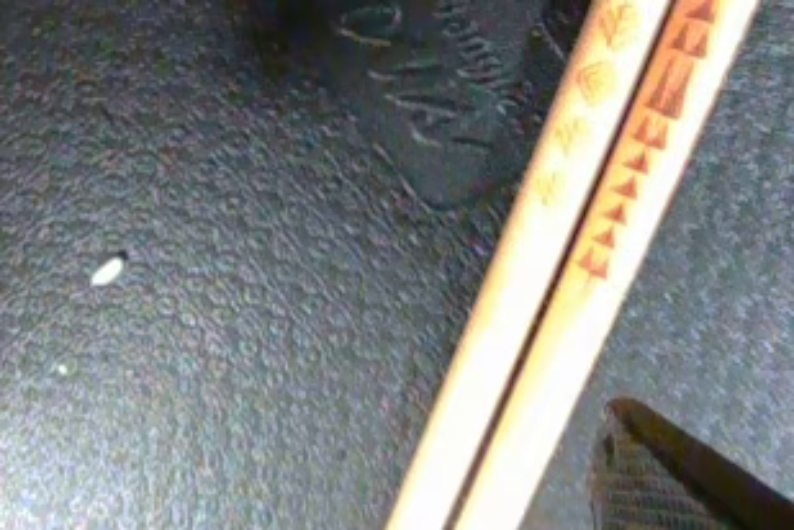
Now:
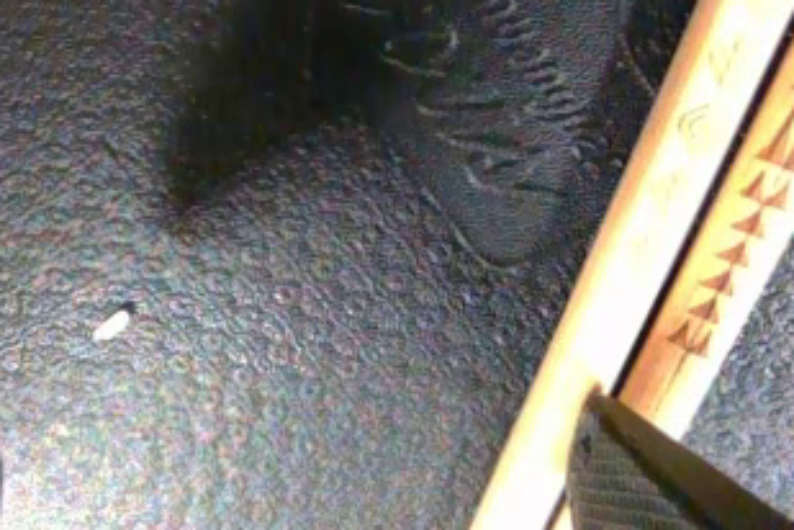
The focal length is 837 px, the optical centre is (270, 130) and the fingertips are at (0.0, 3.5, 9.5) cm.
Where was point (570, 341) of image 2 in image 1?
[500, 277]
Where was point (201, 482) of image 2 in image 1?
[185, 415]
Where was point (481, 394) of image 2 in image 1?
[428, 326]
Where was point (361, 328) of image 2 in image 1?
[323, 268]
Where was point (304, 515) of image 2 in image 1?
[276, 442]
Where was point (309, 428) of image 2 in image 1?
[280, 361]
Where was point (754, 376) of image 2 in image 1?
[655, 302]
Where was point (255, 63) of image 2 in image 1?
[231, 36]
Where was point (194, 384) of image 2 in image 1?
[178, 324]
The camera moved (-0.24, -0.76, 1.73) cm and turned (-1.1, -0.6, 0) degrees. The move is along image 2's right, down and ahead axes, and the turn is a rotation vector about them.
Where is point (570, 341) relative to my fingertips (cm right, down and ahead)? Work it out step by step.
Match in image 1: (500, 277)
Lens distortion: small
Corrected for the turn = (500, 277) rotated by (1.1, 0.6, 0) degrees = (509, 261)
Disparity in y = 261 - 341 = -80 px
Pixels from centre = 261 - 130 = 131 px
Depth = (focal length * move down - pixels from centre * move ahead) / disparity = (837 * (-0.76) - 131 * 1.73) / (-80) = (-636.12 - 226.63) / (-80) = -862.75 / (-80) = 10.8 cm
Right of the camera = (x - centre x) * depth / focal length = (570 - 270) * 10.8 / 837 = 3.9 cm
Down from the camera = (y - centre y) * depth / focal length = (341 - 130) * 10.8 / 837 = 2.7 cm
From the fingertips = (right, down, depth) - fingertips = (3.9, 2.7, 10.8) - (0.0, 3.5, 9.5) = (3.9, -0.8, 1.3) cm
Between the fingers? no
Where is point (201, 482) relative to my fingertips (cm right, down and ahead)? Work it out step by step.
Match in image 1: (185, 415)
Lens distortion: small
Corrected for the turn = (185, 415) rotated by (1.1, 0.6, 0) degrees = (194, 397)
Disparity in y = 397 - 482 = -85 px
Pixels from centre = 397 - 130 = 267 px
Depth = (focal length * move down - pixels from centre * move ahead) / disparity = (837 * (-0.76) - 267 * 1.73) / (-85) = (-636.12 - 461.91) / (-85) = -1098.03 / (-85) = 12.9 cm
Right of the camera = (x - centre x) * depth / focal length = (201 - 270) * 12.9 / 837 = -1.1 cm
Down from the camera = (y - centre y) * depth / focal length = (482 - 130) * 12.9 / 837 = 5.4 cm
From the fingertips = (right, down, depth) - fingertips = (-1.1, 5.4, 12.9) - (0.0, 3.5, 9.5) = (-1.1, 1.9, 3.4) cm
Between the fingers? no
